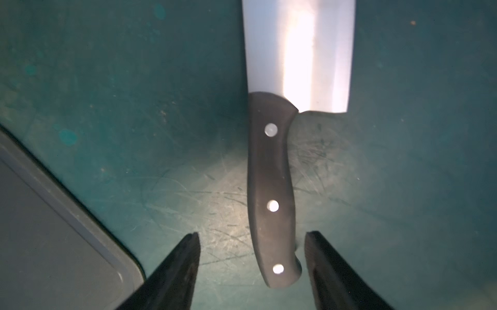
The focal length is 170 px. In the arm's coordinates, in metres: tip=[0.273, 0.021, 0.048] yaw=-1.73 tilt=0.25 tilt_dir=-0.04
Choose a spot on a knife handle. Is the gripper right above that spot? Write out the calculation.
Knife handle: pixel (273, 112)
Going straight down, the gripper lands at: (249, 224)
Error right in the image ≈ 0.014 m
Error up in the image ≈ 0.068 m
Image right, in the arm's axes = (cos(yaw), sin(yaw)) = (cos(-1.73), sin(-1.73)) = (-0.159, -0.987)
Image up, in the arm's axes = (-sin(yaw), cos(yaw)) = (0.987, -0.159)
Move = error right × image right + error up × image up = 0.014 × (-0.159, -0.987) + 0.068 × (0.987, -0.159) = (0.065, -0.025) m
New position = tip + move = (0.273, 0.021) + (0.065, -0.025) = (0.338, -0.004) m
Distance to move = √(0.065² + (-0.025)²) = 0.070 m
Lined up (within 0.02 m)? 0.070 ≥ 0.02, so no
